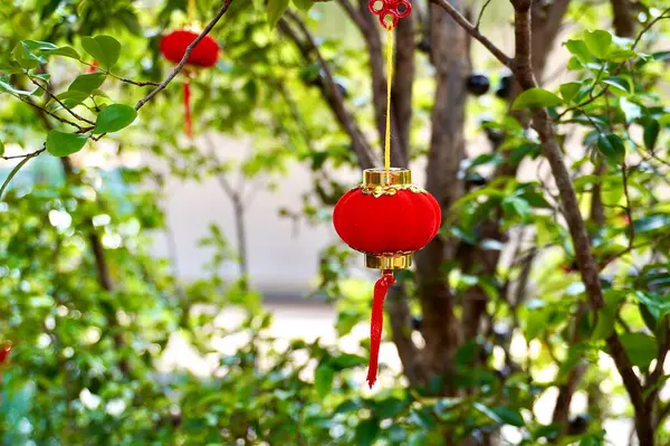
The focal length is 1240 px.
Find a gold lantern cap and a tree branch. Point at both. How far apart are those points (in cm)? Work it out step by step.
Gold lantern cap: at (386, 177), depth ≈ 75.8 cm
Tree branch: at (332, 93), depth ≈ 122.7 cm
Difference across the image ≈ 10.6 cm
Depth difference = 122.7 - 75.8 = 46.9 cm
Straight-line distance = √(difference across the image² + depth difference²) = √(10.6² + 46.9²) = 48.1 cm
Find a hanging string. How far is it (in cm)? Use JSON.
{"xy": [389, 96], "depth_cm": 76.1}
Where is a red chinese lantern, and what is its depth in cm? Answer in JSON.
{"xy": [386, 231], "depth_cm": 73.7}
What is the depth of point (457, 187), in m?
1.264
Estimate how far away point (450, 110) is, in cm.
126.2
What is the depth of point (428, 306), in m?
1.277
